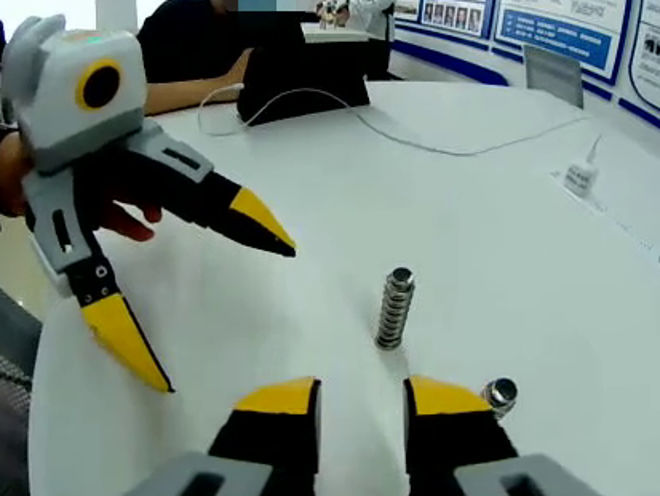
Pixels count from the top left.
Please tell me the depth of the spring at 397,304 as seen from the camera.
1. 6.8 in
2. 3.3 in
1.
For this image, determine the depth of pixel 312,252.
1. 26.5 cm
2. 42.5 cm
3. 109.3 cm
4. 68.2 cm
1.
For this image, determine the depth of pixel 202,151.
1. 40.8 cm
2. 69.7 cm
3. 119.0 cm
1.
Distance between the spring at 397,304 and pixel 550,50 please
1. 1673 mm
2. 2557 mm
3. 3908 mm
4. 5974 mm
2.
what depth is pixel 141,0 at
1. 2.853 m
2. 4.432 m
1.
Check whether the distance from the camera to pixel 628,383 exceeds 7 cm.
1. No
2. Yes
2.
